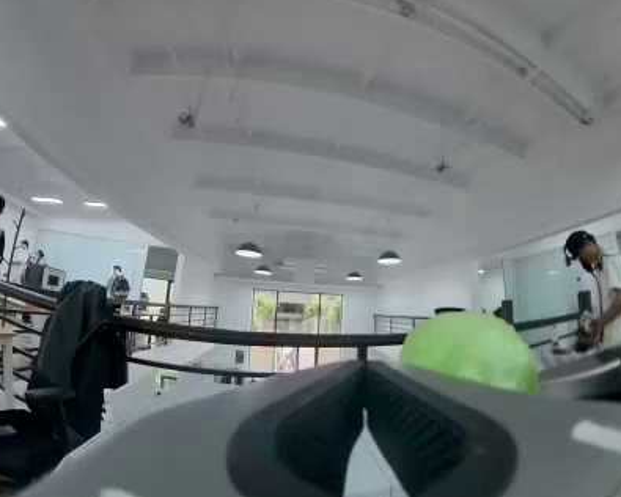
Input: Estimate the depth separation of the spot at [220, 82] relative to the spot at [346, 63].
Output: 0.38 meters
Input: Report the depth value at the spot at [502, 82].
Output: 1.72 meters
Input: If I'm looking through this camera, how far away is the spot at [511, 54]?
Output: 1.26 meters
